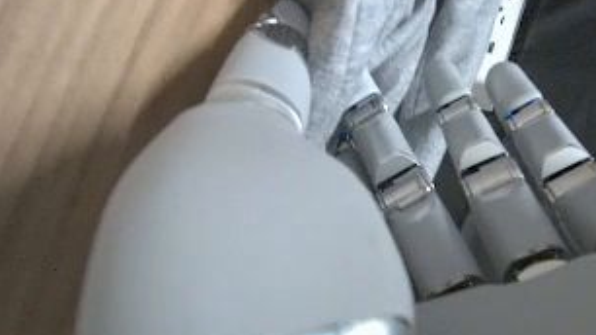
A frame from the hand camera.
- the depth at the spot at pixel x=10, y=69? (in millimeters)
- 82 millimeters.
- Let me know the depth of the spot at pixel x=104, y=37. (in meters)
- 0.096 meters.
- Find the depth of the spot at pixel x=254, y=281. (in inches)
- 2.0 inches.
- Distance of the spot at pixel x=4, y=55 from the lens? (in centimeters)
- 8.1 centimeters.
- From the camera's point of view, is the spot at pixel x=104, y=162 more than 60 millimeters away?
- Yes.
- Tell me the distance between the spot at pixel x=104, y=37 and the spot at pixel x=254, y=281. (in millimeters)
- 67 millimeters.
